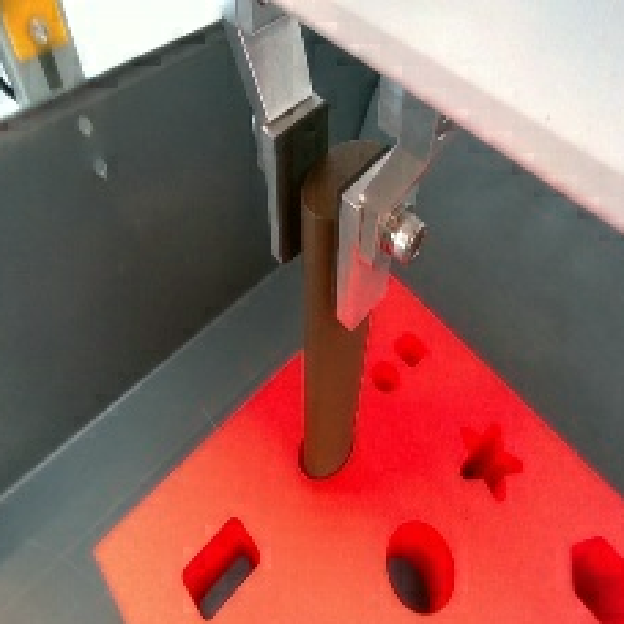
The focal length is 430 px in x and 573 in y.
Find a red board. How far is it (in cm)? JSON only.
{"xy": [540, 578], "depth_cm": 21.6}
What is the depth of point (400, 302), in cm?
29.7
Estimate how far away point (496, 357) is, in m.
0.33
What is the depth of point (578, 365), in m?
0.30
